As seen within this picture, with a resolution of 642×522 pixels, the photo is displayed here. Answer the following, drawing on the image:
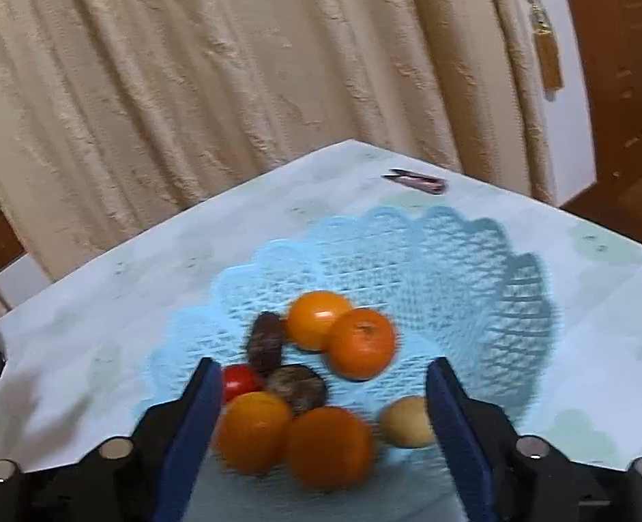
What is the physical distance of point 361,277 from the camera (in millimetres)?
279

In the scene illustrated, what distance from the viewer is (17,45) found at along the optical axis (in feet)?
1.718

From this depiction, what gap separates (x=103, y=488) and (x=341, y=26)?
828 millimetres

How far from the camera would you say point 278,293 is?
286 mm

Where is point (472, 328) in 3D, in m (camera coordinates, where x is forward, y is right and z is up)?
(0.214, 0.081, -0.036)

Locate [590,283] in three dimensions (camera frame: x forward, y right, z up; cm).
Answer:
(21.9, 16.5, -1.4)

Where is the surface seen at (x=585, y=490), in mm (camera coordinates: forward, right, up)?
(63, 53, -46)

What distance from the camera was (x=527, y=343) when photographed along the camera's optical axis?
16.5 centimetres

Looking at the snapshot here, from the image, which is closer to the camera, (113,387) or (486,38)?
(113,387)

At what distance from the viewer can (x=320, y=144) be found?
88.4cm

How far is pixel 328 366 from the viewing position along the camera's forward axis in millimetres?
246

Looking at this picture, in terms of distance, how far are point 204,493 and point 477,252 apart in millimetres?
186

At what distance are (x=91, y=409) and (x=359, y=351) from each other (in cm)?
24.1

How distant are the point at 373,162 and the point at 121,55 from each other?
456 millimetres

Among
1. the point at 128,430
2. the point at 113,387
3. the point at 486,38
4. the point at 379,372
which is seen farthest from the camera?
the point at 486,38

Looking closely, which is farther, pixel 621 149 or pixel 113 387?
pixel 621 149

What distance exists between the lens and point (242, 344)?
26.6 cm

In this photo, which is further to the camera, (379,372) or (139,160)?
(139,160)

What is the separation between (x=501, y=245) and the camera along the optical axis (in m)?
0.206

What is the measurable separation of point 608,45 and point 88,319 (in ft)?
5.653

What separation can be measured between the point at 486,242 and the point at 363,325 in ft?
0.266

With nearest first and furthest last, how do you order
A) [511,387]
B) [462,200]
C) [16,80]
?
[511,387]
[462,200]
[16,80]

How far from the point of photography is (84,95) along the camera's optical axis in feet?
2.159
